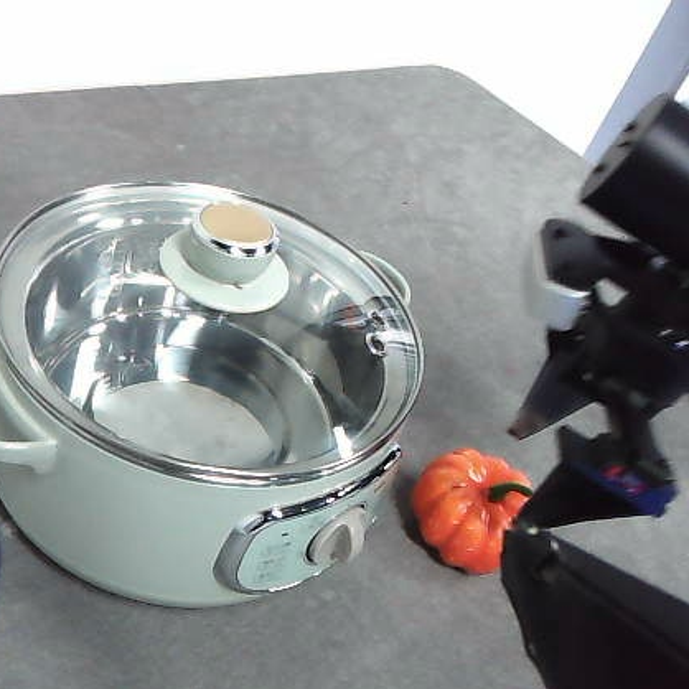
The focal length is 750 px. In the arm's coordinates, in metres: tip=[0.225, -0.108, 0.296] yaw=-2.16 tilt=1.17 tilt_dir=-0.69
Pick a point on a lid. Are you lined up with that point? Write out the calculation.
Lid: pixel (229, 370)
Spot straight below the gripper: below the image
Offset right in the image ~ 0.038 m
Offset up in the image ~ 0.328 m
Image right, in the arm's axes = (cos(yaw), sin(yaw)) = (cos(-2.16), sin(-2.16)) = (-0.556, -0.831)
Image up, in the arm's axes = (-sin(yaw), cos(yaw)) = (0.831, -0.556)
Move = offset right * image right + offset up * image up = 0.038 * (-0.556, -0.831) + 0.328 * (0.831, -0.556) = (0.251, -0.214) m
Goal = tip + move = (0.225, -0.108) + (0.251, -0.214) = (0.476, -0.322) m
Distance to move = sqrt(0.251**2 + (-0.214)**2) = 0.330 m
Lined up (within 0.02 m)? 0.330 >= 0.02, so no
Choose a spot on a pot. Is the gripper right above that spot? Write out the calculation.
Pot: pixel (196, 366)
Spot straight below the gripper: below the image
Offset right in the image ~ 0.013 m
Offset up in the image ~ 0.333 m
Image right, in the arm's axes = (cos(yaw), sin(yaw)) = (cos(-2.16), sin(-2.16)) = (-0.556, -0.831)
Image up, in the arm's axes = (-sin(yaw), cos(yaw)) = (0.831, -0.556)
Move = offset right * image right + offset up * image up = 0.013 * (-0.556, -0.831) + 0.333 * (0.831, -0.556) = (0.269, -0.196) m
Goal = tip + move = (0.225, -0.108) + (0.269, -0.196) = (0.494, -0.304) m
Distance to move = sqrt(0.269**2 + (-0.196)**2) = 0.333 m
Lined up (within 0.02 m)? 0.333 >= 0.02, so no
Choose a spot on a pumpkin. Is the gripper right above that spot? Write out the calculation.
Pumpkin: pixel (467, 498)
Spot straight below the gripper: below the image
Offset right in the image ~ 0.190 m
Offset up in the image ~ 0.221 m
Image right, in the arm's axes = (cos(yaw), sin(yaw)) = (cos(-2.16), sin(-2.16)) = (-0.556, -0.831)
Image up, in the arm's axes = (-sin(yaw), cos(yaw)) = (0.831, -0.556)
Move = offset right * image right + offset up * image up = 0.190 * (-0.556, -0.831) + 0.221 * (0.831, -0.556) = (0.078, -0.281) m
Goal = tip + move = (0.225, -0.108) + (0.078, -0.281) = (0.303, -0.389) m
Distance to move = sqrt(0.078**2 + (-0.281)**2) = 0.292 m
Lined up (within 0.02 m)? 0.292 >= 0.02, so no
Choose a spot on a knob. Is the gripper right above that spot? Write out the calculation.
Knob: pixel (338, 539)
Spot straight below the gripper: below the image
Offset right in the image ~ 0.088 m
Offset up in the image ~ 0.149 m
Image right, in the arm's axes = (cos(yaw), sin(yaw)) = (cos(-2.16), sin(-2.16)) = (-0.556, -0.831)
Image up, in the arm's axes = (-sin(yaw), cos(yaw)) = (0.831, -0.556)
Move = offset right * image right + offset up * image up = 0.088 * (-0.556, -0.831) + 0.149 * (0.831, -0.556) = (0.075, -0.156) m
Goal = tip + move = (0.225, -0.108) + (0.075, -0.156) = (0.300, -0.264) m
Distance to move = sqrt(0.075**2 + (-0.156)**2) = 0.173 m
Lined up (within 0.02 m)? 0.173 >= 0.02, so no
